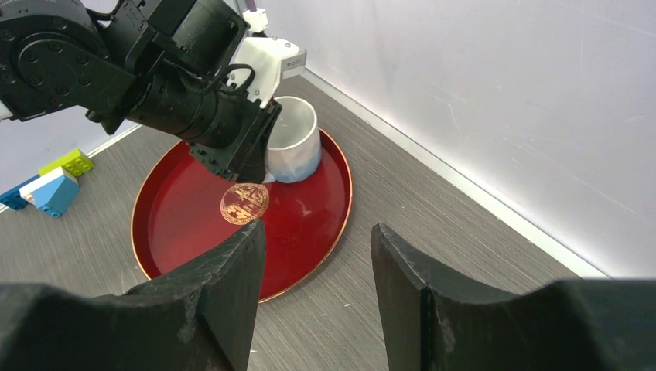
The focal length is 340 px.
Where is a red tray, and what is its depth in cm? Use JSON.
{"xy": [194, 208], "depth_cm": 47.5}
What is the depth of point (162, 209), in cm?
48.1
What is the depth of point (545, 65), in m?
0.291
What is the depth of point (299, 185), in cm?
47.3
